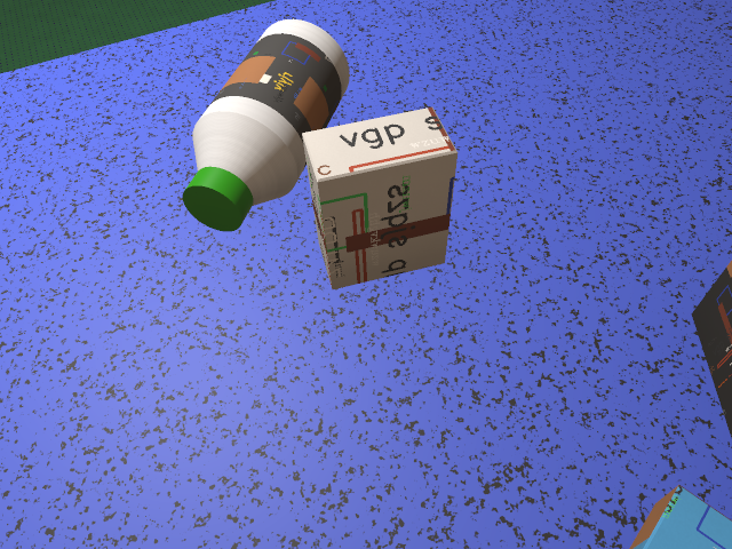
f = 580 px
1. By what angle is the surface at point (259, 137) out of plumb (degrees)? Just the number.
44
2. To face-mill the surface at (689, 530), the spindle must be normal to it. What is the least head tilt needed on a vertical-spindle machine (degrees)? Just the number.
0
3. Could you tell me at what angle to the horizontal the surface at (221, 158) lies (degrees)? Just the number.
33
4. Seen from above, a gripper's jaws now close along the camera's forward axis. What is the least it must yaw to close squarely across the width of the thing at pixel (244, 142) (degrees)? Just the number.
73
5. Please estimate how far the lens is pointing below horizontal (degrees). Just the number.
53
